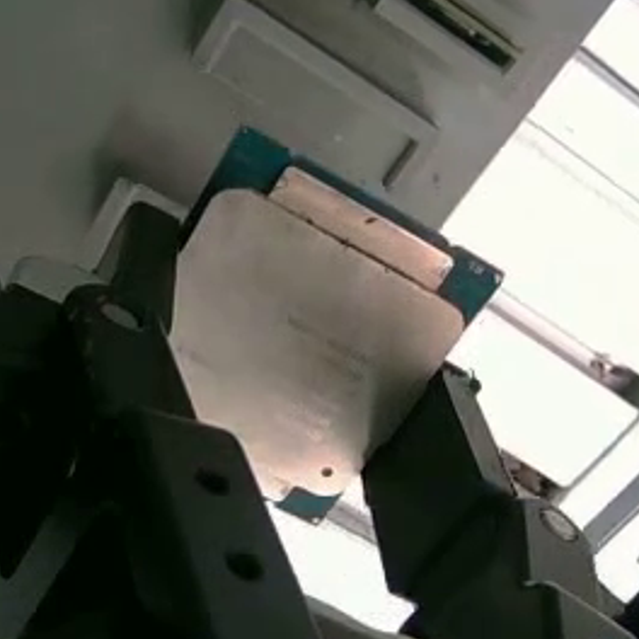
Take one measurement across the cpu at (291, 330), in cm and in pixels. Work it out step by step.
Real span ≈ 4.3 cm
Opposite edges: (174, 261), (412, 402)
Span in the image = sqrt((412 - 174)^2 + (402 - 261)^2) = 277 px
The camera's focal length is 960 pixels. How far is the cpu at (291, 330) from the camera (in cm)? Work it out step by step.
Distance from the camera = focal length * real span / span in the image = 960 * 4.3 / 277 = 14.9 cm
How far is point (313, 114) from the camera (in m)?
0.215
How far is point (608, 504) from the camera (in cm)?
28.8
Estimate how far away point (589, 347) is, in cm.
26.4
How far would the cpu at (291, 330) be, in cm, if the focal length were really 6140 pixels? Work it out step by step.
Distance from the camera = focal length * real span / span in the image = 6140 * 4.3 / 277 = 95.3 cm
